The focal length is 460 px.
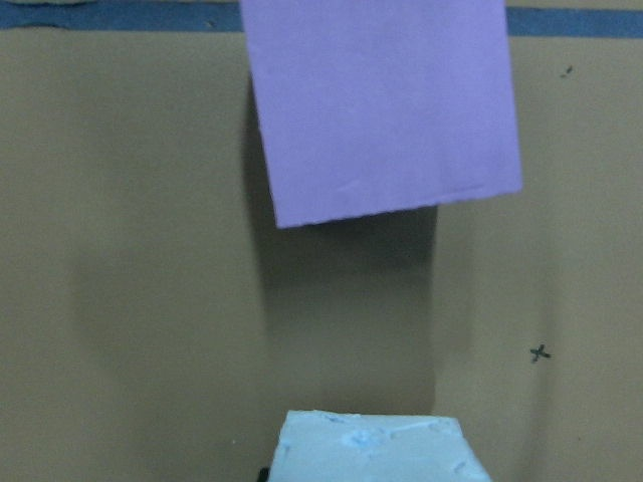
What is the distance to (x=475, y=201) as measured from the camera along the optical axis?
0.173 metres

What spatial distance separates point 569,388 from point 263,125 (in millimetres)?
160

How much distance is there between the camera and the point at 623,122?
0.174 meters

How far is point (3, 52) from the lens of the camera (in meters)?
0.154

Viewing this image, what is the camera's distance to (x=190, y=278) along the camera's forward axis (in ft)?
0.548

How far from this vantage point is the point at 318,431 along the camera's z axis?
14.0cm

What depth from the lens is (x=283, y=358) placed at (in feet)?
0.567

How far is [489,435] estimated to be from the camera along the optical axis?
18.3 centimetres

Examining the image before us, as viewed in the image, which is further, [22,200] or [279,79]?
[22,200]

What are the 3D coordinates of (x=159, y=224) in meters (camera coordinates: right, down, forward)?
(-0.058, -0.005, 0.164)

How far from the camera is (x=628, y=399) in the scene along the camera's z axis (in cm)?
18.6

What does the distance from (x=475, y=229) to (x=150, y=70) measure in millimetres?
129

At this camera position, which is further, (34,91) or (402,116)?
(34,91)

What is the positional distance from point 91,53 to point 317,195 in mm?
105

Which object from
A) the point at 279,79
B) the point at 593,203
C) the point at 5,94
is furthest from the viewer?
the point at 593,203

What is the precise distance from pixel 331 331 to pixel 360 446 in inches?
1.92

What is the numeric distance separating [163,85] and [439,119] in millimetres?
100

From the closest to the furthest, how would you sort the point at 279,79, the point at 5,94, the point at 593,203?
the point at 279,79, the point at 5,94, the point at 593,203

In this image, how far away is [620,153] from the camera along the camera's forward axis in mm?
175

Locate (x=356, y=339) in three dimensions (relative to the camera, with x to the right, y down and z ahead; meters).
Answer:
(0.013, 0.038, 0.174)

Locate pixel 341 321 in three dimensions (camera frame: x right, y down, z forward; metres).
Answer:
(0.007, 0.031, 0.173)

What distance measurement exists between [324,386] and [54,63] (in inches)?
5.81

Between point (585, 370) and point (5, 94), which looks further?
point (585, 370)
